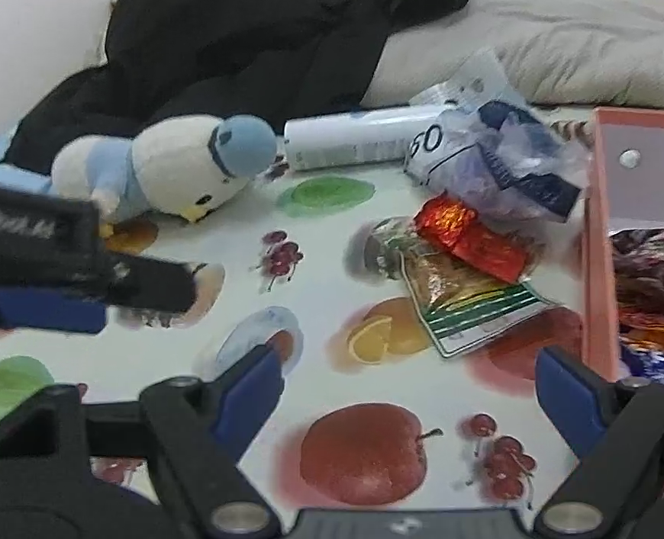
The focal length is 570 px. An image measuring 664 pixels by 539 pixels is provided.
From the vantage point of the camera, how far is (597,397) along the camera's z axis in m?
0.09

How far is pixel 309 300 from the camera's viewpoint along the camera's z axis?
1.616ft

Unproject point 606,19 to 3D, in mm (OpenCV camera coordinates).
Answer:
(435, -401, 770)

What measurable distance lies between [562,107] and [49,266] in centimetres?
73.1

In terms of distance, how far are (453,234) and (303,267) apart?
14.3 cm

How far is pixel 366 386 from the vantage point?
407mm

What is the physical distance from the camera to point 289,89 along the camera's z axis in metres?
0.74

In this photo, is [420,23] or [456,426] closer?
[456,426]

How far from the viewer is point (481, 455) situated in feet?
1.12

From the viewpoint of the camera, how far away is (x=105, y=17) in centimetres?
181.2

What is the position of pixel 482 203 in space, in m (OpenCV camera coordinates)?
(0.134, -0.058, 0.490)

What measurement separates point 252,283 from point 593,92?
52.6 centimetres

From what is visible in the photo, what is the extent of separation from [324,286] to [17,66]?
146.6 cm

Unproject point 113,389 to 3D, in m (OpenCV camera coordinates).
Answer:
(-0.180, 0.100, 0.433)

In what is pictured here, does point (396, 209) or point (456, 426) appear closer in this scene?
point (456, 426)

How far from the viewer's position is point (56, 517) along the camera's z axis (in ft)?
0.18

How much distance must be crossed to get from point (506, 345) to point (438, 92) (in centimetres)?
40.2

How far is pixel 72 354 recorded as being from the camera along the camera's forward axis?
47.3 centimetres

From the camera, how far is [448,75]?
71.2 centimetres

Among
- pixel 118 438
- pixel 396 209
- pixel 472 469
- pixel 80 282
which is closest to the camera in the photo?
pixel 118 438

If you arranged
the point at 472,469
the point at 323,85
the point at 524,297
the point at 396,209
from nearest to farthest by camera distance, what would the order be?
1. the point at 472,469
2. the point at 524,297
3. the point at 396,209
4. the point at 323,85

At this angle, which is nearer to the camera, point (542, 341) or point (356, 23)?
point (542, 341)

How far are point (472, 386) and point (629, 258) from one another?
157 millimetres
